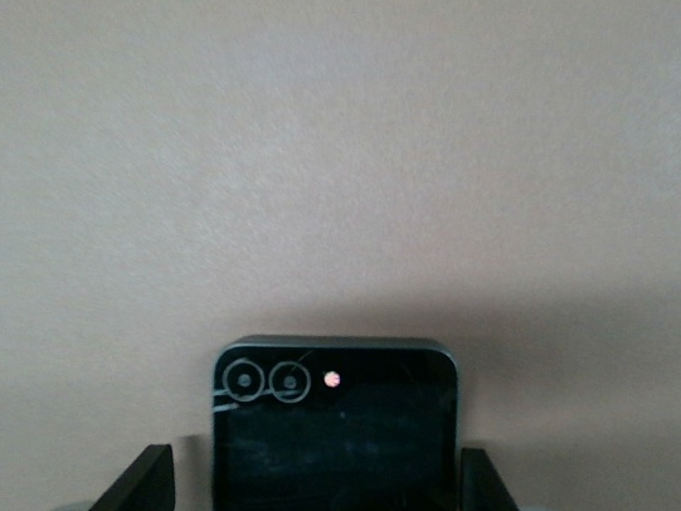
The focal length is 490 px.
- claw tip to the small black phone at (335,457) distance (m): 0.024
